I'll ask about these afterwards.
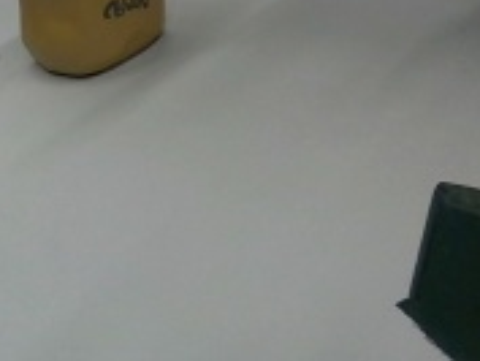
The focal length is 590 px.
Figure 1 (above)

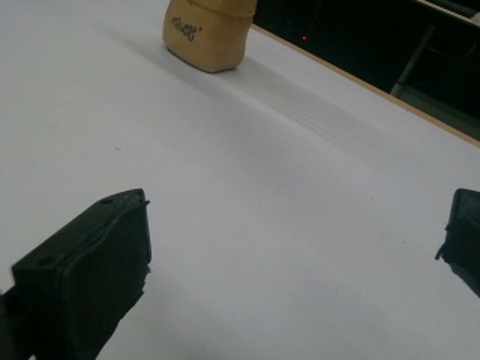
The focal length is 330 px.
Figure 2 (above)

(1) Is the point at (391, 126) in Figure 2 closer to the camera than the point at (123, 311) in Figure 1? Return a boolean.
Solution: False
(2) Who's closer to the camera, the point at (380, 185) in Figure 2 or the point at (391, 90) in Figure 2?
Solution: The point at (380, 185) in Figure 2.
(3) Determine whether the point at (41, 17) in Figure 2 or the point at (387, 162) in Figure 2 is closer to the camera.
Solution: The point at (387, 162) in Figure 2.
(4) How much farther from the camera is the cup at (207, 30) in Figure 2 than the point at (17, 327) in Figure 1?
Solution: 11.7 centimetres.
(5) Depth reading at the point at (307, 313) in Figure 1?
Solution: 18.9 centimetres.
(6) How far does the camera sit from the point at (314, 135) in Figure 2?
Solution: 28.4 centimetres.
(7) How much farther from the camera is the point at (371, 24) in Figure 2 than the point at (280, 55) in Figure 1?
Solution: 123.9 centimetres.
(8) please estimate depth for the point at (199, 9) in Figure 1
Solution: 38.3 centimetres.
